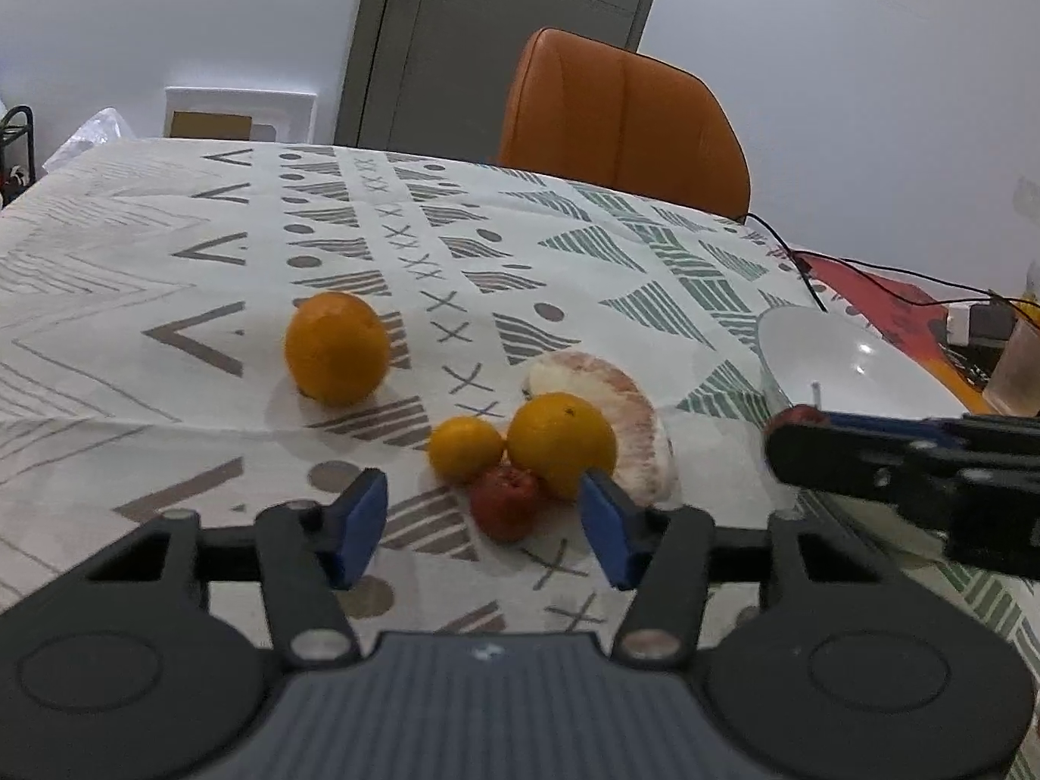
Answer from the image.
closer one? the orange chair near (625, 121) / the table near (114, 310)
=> the table
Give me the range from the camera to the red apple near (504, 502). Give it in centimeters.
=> 17 centimeters
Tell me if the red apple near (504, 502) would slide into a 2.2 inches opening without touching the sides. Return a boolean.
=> true
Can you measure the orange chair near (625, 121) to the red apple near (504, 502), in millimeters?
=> 790 millimeters
